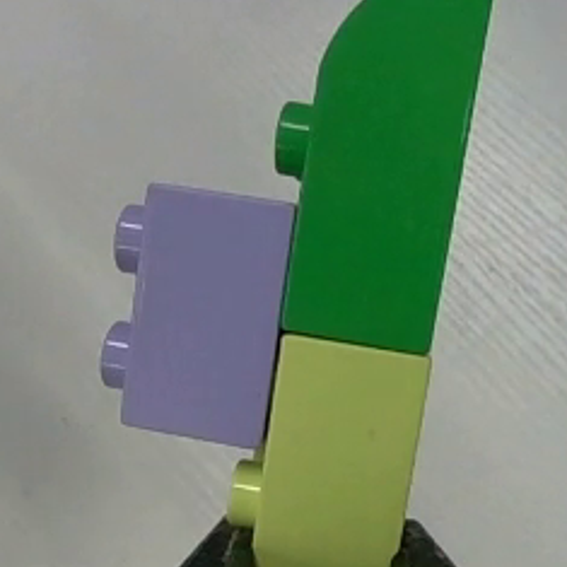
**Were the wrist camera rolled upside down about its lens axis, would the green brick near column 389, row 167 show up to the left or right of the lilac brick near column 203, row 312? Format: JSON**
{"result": "left"}

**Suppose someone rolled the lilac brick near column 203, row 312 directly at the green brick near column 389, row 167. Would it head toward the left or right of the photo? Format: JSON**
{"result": "right"}

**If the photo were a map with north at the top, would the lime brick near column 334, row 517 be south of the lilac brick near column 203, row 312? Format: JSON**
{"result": "yes"}

